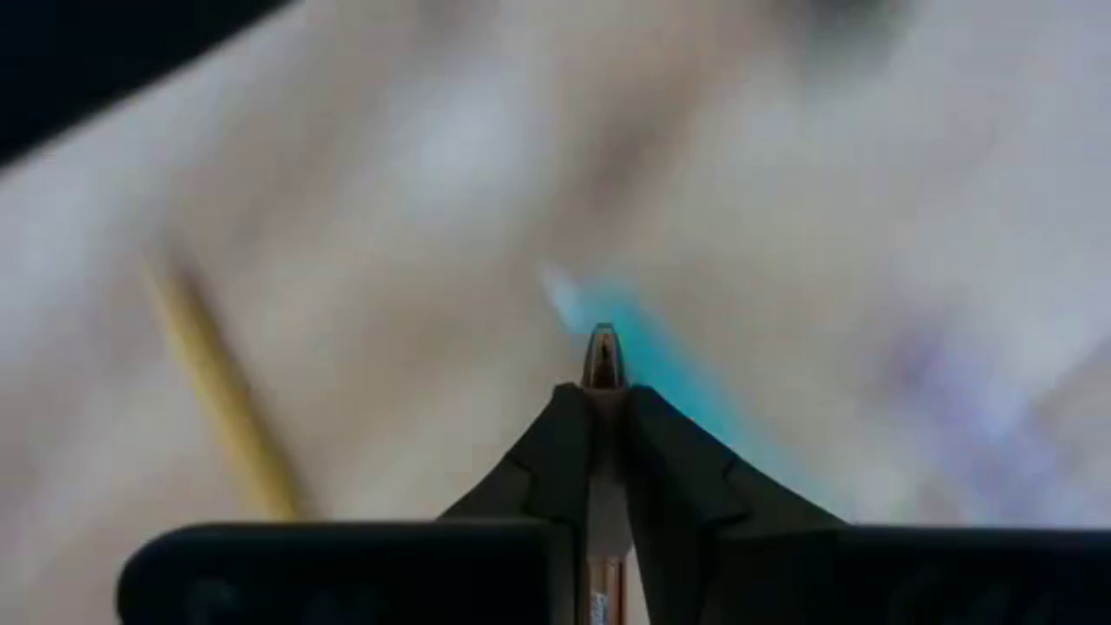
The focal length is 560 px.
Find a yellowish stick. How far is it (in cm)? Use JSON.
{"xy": [195, 341], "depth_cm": 12.7}
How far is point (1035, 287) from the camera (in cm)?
12.0
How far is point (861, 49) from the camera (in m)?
0.117
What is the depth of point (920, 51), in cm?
11.7
